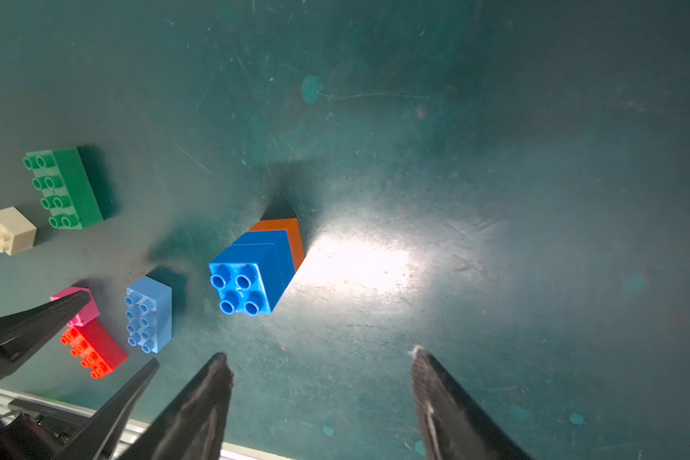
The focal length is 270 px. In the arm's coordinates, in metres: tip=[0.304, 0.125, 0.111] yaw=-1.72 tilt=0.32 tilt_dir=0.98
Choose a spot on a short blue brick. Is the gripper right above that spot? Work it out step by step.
Short blue brick: at (148, 295)
Where the gripper would land: (358, 246)
Offset right in the image: about -0.187 m
Offset up in the image: about -0.065 m
Image right, in the arm's axes = (cos(yaw), sin(yaw)) = (cos(-1.72), sin(-1.72)) = (-0.149, -0.989)
Image up, in the arm's axes = (-sin(yaw), cos(yaw)) = (0.989, -0.149)
Move = offset right * image right + offset up * image up = -0.187 * (-0.149, -0.989) + (-0.065) * (0.989, -0.149) = (-0.036, 0.195) m
New position = tip + move = (0.304, 0.125) + (-0.036, 0.195) = (0.268, 0.320) m
Distance to move = sqrt((-0.036)^2 + 0.195^2) = 0.198 m
Lined up (within 0.02 m)? 0.198 >= 0.02, so no
